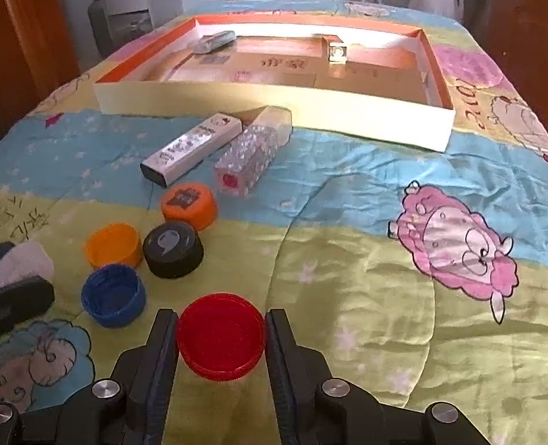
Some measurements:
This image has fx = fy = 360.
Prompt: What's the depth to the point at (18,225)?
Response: around 20.0cm

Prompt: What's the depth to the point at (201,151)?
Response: around 23.6cm

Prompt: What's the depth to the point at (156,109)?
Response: around 28.3cm

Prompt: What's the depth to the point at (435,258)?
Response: around 17.4cm

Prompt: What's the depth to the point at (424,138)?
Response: around 23.5cm

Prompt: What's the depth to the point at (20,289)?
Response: around 11.5cm

